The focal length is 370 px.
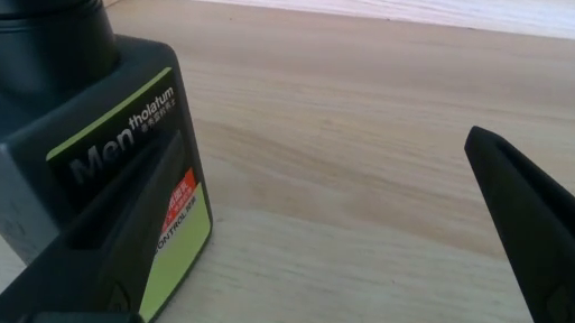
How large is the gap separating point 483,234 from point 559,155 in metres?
0.093

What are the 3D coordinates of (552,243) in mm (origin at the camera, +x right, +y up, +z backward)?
(56, -18, -76)

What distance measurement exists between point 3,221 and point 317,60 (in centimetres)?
24.8

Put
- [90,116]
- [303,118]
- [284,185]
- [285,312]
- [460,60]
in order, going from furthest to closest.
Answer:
[460,60], [303,118], [284,185], [285,312], [90,116]

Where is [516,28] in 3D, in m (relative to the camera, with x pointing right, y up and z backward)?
(0.219, 0.127, -0.338)

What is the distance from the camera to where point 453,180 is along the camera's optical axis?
206 mm

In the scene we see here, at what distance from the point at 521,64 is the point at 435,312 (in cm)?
24.9

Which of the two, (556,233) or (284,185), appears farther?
(284,185)

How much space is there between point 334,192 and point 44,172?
0.141 metres

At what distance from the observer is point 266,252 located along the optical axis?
174mm

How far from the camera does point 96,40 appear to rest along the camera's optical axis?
9.9cm

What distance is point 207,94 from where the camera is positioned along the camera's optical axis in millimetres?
272

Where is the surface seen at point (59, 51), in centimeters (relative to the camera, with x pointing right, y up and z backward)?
(-5.6, 2.7, -9.2)

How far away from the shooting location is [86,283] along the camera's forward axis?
0.228ft

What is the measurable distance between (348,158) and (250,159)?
5.9 cm

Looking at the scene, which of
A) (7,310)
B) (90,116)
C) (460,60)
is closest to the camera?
(7,310)

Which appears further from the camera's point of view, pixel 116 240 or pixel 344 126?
pixel 344 126

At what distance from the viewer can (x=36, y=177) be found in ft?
0.287

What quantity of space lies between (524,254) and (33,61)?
0.126 metres

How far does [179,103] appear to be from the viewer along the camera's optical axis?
0.128m

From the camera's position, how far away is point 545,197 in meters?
0.084

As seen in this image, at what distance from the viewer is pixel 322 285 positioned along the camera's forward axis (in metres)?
0.162
